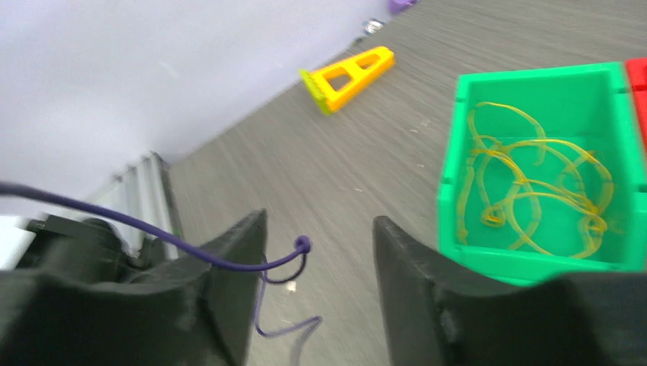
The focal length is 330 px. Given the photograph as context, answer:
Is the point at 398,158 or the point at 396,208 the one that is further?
the point at 398,158

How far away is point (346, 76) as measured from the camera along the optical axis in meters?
0.514

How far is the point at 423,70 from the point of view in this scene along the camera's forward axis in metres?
0.461

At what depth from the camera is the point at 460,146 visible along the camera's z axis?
0.863 ft

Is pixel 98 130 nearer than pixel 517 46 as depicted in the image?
No

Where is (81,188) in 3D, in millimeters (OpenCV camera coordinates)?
(-425, 8, 568)

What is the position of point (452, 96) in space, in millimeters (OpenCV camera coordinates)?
(159, -110, 412)

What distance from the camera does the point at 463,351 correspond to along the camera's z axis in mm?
61

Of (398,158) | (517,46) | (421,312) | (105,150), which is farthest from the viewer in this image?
(105,150)

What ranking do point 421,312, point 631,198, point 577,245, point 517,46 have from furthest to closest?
point 517,46
point 577,245
point 631,198
point 421,312

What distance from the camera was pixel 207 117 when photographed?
1.972 ft

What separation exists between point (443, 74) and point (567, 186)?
220 millimetres

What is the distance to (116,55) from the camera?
480 millimetres

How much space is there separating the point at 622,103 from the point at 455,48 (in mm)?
266

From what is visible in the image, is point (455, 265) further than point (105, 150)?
No

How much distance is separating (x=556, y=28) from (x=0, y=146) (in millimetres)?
789

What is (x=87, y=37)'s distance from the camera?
45.4cm

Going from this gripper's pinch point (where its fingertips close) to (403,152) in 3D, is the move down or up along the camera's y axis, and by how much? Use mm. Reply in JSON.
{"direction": "up", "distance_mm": 54}

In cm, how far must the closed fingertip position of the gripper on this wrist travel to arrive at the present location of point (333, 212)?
21.9

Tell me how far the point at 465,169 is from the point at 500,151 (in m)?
0.082

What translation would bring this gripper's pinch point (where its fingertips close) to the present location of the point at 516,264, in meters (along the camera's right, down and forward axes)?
(0.139, 0.040, 0.083)

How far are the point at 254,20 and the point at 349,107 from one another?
0.233 meters

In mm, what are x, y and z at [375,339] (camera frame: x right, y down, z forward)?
(42, 130, 274)

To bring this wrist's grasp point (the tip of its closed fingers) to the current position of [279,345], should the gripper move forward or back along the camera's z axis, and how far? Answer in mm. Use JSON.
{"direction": "forward", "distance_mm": 150}

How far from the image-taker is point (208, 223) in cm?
42.9

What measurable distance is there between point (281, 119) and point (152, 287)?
1.519 ft

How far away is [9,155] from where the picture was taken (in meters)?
0.492
